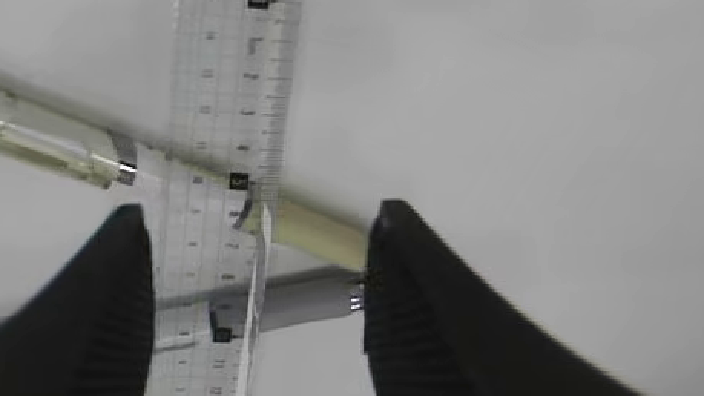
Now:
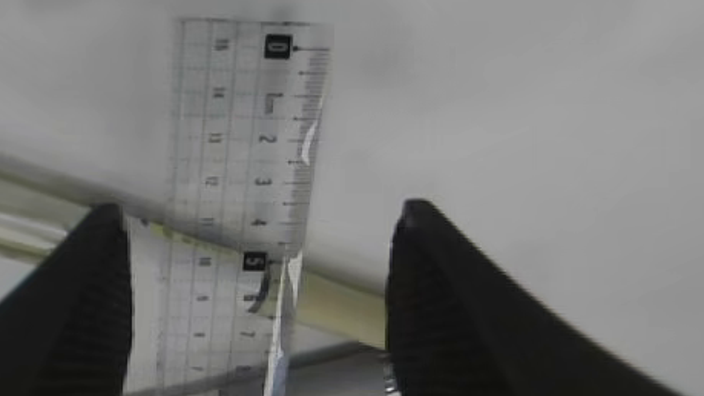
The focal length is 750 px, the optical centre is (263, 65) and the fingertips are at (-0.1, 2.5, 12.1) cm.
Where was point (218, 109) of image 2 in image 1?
[210, 49]
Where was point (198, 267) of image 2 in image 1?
[192, 184]
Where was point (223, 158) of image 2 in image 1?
[214, 91]
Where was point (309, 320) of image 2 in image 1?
[285, 238]
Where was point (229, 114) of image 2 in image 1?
[219, 53]
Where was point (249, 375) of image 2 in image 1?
[233, 282]
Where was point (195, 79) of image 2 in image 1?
[191, 23]
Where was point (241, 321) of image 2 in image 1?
[227, 234]
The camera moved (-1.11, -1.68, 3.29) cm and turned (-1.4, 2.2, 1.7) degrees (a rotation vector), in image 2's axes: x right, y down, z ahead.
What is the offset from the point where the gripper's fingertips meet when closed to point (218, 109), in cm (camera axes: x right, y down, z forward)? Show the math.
Same point in image 1: (210, 49)
Lens distortion: small
Corrected for the turn = (210, 49) rotated by (1.4, -2.2, -1.7) degrees = (180, 33)
Disparity in y = 33 − 109 = -76 px
Pixels from centre = 33 − 65 = -32 px
Depth = (focal length × move down − pixels from centre × move ahead) ÷ disparity = (750 × (-1.68) − (-32) × 3.29) ÷ (-76) = (-1260 − (-105.28)) ÷ (-76) = -1154.72 ÷ (-76) = 15.2 cm
Right of the camera = (x − centre x) × depth ÷ focal length = (218 − 263) × 15.2 ÷ 750 = -0.9 cm
Down from the camera = (y − centre y) × depth ÷ focal length = (109 − 65) × 15.2 ÷ 750 = 0.9 cm
Offset = (right, down, depth) − fingertips = (-0.9, 0.9, 15.2) − (-0.1, 2.5, 12.1) = (-0.8, -1.6, 3.1) cm
If I closed now, would that point be between the fingertips? no
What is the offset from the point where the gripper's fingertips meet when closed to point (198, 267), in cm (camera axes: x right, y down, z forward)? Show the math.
Same point in image 1: (192, 184)
Lens distortion: small
Corrected for the turn = (192, 184) rotated by (1.4, -2.2, -1.7) degrees = (166, 168)
Disparity in y = 168 − 267 = -99 px
Pixels from centre = 168 − 65 = 103 px
Depth = (focal length × move down − pixels from centre × move ahead) ÷ disparity = (750 × (-1.68) − 103 × 3.29) ÷ (-99) = (-1260 − 338.87) ÷ (-99) = -1598.87 ÷ (-99) = 16.2 cm
Right of the camera = (x − centre x) × depth ÷ focal length = (198 − 263) × 16.2 ÷ 750 = -1.4 cm
Down from the camera = (y − centre y) × depth ÷ focal length = (267 − 65) × 16.2 ÷ 750 = 4.4 cm
Offset = (right, down, depth) − fingertips = (-1.4, 4.4, 16.2) − (-0.1, 2.5, 12.1) = (-1.3, 1.9, 4.1) cm
If I closed now, would that point be between the fingertips? no
